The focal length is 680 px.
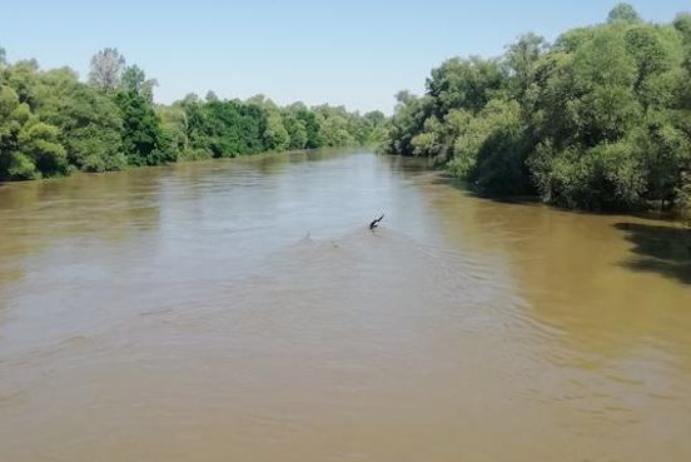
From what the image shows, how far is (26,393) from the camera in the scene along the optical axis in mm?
11585

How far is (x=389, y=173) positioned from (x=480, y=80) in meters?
13.3

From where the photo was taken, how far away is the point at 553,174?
36.4 meters

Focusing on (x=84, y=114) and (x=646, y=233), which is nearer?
(x=646, y=233)

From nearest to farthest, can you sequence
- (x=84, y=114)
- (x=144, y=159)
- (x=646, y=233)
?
1. (x=646, y=233)
2. (x=84, y=114)
3. (x=144, y=159)

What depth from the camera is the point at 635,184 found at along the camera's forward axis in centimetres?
3167

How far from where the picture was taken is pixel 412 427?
10.5 m

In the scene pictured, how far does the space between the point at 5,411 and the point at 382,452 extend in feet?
20.1

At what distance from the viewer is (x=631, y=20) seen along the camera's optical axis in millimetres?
55661

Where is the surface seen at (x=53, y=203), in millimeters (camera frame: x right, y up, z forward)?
(-17276, 1628, 39896)

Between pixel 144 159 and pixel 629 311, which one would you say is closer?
pixel 629 311

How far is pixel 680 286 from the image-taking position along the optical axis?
1950 centimetres

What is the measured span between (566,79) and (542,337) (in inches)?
956

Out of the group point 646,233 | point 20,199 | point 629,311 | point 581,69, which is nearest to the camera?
point 629,311

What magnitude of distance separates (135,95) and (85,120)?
43.2ft

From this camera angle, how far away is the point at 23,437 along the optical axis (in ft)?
32.8

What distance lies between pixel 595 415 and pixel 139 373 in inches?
316

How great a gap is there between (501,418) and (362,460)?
8.86 ft

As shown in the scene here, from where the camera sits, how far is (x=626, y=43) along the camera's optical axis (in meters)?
36.6

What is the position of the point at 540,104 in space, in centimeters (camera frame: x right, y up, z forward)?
(1127, 732, 3952)

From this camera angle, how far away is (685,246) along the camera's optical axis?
2563cm

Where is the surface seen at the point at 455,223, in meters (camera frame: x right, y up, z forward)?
(5.22, 0.36, 32.53)

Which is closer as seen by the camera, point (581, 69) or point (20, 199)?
point (581, 69)
